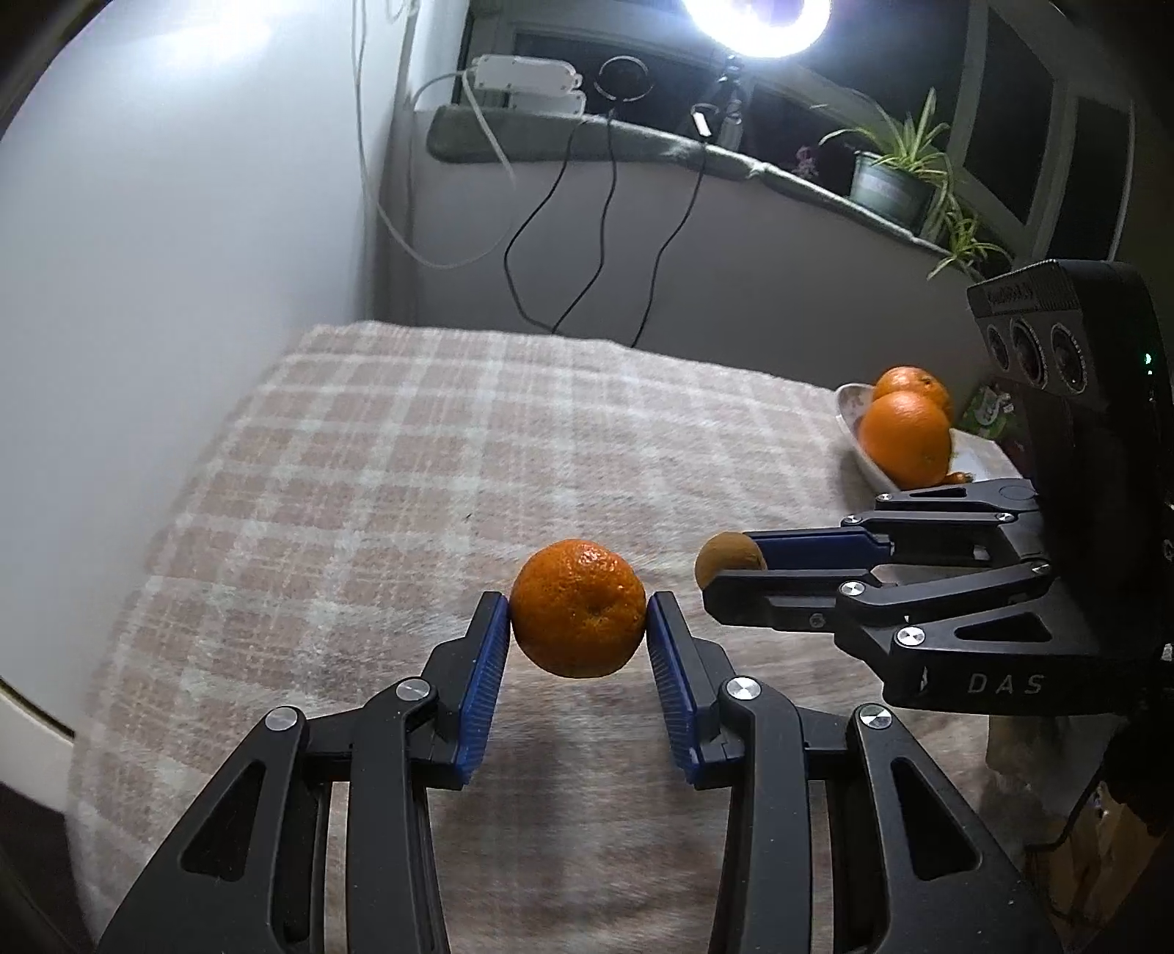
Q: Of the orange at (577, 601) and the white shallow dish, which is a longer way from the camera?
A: The white shallow dish
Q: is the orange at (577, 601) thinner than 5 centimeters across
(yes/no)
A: Yes
